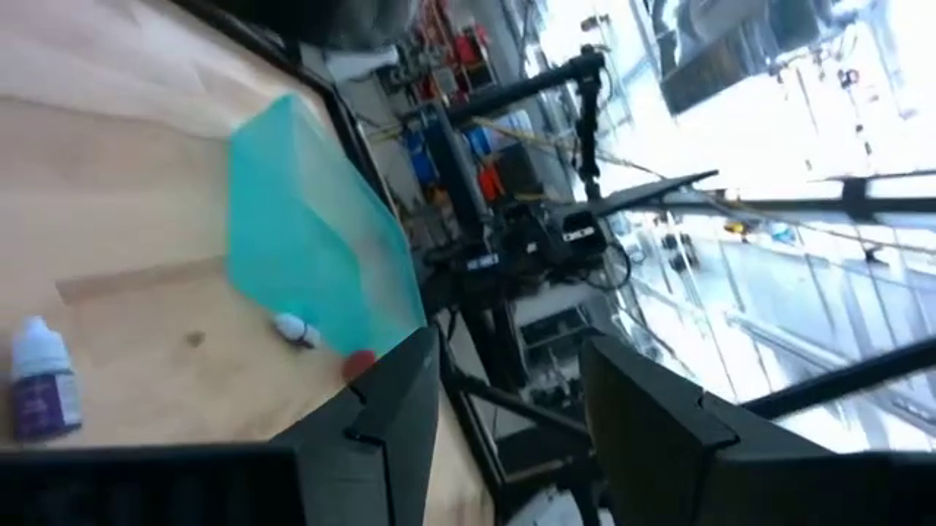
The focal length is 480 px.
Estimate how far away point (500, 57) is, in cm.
345.9
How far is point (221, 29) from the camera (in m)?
0.35
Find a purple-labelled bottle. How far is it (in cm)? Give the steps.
Pixel: (47, 409)
Endpoints: (34, 318), (49, 436)
Apparent span = sqrt((49 - 34)**2 + (436 - 318)**2) = 119 px
True span ~ 4.2 cm
Depth = focal length * true span / apparent span = 480 * 4.2 / 119 = 16.9 cm
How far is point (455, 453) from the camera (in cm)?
50.8
